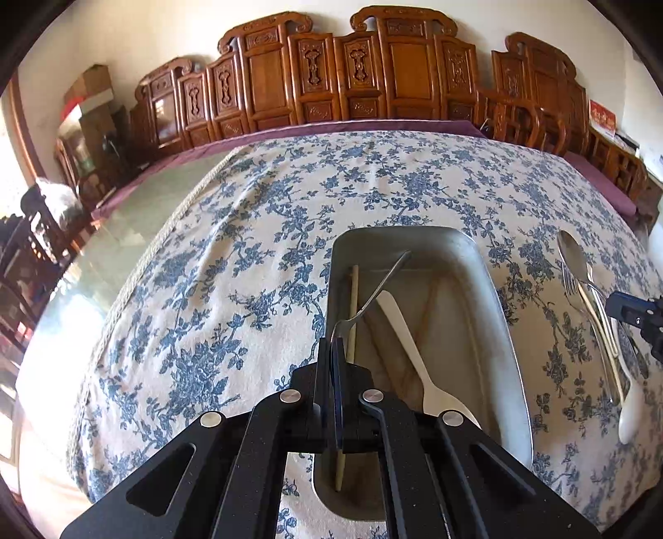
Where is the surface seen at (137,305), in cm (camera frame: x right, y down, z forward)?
(-25.0, 3.0, 25.9)

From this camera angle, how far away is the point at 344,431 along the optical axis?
0.223 ft

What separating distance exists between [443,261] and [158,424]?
11.99 inches

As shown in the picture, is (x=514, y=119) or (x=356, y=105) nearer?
(x=514, y=119)

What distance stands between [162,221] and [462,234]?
1.563ft

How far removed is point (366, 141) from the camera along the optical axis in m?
0.499

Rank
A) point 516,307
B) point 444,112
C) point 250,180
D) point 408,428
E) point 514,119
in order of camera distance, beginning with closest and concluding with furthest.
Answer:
point 408,428 < point 516,307 < point 250,180 < point 514,119 < point 444,112

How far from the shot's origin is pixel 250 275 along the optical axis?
266mm

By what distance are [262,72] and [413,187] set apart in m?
1.170

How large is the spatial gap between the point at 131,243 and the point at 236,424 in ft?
1.538

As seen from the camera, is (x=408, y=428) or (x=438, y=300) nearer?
(x=408, y=428)

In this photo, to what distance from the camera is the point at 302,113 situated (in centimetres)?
104.5

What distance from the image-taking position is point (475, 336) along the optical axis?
185 millimetres

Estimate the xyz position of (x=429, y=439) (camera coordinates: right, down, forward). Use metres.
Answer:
(0.031, 0.049, 0.065)

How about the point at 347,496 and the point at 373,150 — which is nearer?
the point at 347,496

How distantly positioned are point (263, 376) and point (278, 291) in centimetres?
8.7

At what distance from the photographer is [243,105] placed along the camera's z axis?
3.400 feet

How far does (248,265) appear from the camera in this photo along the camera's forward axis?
27.7cm

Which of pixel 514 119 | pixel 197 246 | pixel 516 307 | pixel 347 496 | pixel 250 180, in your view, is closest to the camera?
pixel 347 496

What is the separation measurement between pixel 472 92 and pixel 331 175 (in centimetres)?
108.8

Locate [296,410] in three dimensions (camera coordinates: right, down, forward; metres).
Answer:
(-0.011, 0.042, 0.077)

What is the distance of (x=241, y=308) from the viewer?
23.5 cm

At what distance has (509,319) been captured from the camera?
0.193m
